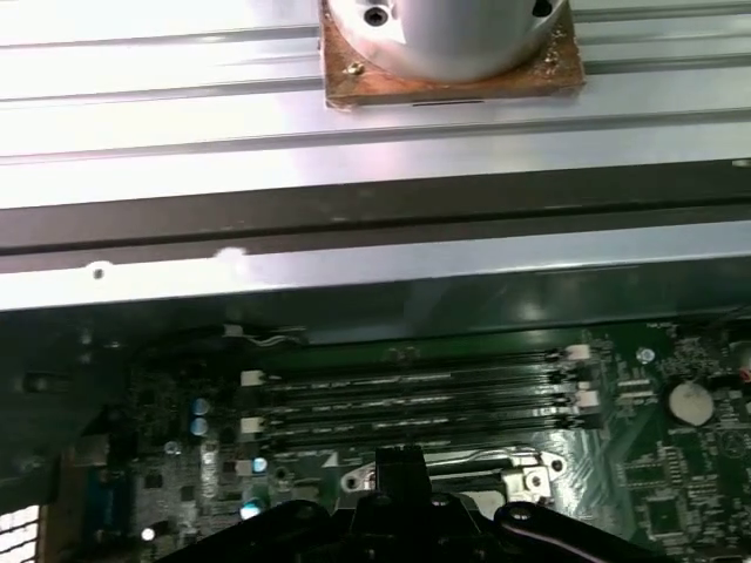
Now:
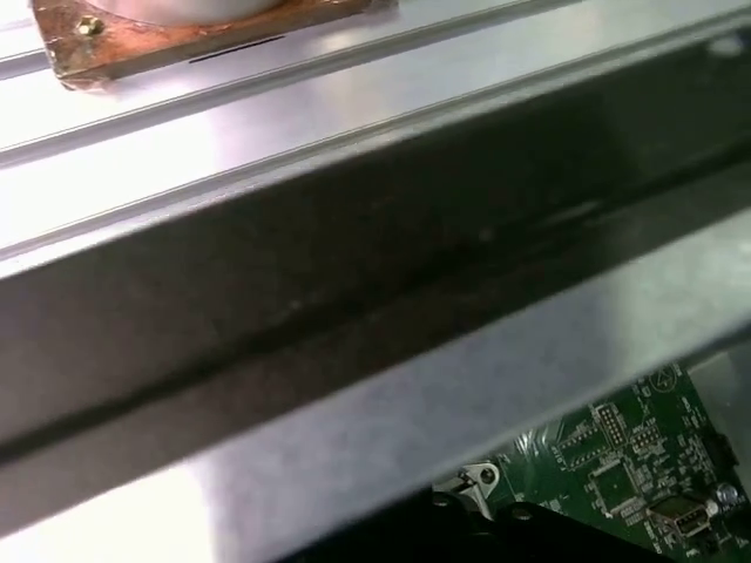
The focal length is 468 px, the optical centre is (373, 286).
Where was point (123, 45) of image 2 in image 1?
[374, 85]
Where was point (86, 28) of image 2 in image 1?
[353, 69]
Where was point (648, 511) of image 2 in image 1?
[689, 550]
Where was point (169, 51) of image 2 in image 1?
[402, 95]
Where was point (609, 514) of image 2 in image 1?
[653, 537]
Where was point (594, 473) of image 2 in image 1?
[647, 499]
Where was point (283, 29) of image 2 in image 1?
[485, 96]
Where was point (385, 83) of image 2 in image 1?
[552, 152]
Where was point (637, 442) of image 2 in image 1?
[694, 489]
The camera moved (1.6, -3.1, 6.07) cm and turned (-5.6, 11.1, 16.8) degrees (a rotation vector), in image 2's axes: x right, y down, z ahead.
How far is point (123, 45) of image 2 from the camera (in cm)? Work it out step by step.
Same point in image 1: (374, 85)
Lens distortion: small
Corrected for the turn = (374, 85) rotated by (5.6, -11.1, -16.8) degrees = (211, 44)
Parallax in x = 211 - 123 = 88 px
Pixels from centre = 211 - 373 = -162 px
Depth = (focal length * move right - pixels from centre * move ahead) / parallax = (468 * 1.6 - (-162) * 6.07) / 88 = (748.8 - (-983.34)) / 88 = 1732.14 / 88 = 19.7 cm
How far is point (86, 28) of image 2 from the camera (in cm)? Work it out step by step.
Same point in image 1: (353, 69)
Lens distortion: small
Corrected for the turn = (353, 69) rotated by (5.6, -11.1, -16.8) degrees = (182, 31)
Parallax in x = 182 - 86 = 96 px
Pixels from centre = 182 - 373 = -191 px
Depth = (focal length * move right - pixels from centre * move ahead) / parallax = (468 * 1.6 - (-191) * 6.07) / 96 = (748.8 - (-1159.37)) / 96 = 1908.17 / 96 = 19.9 cm
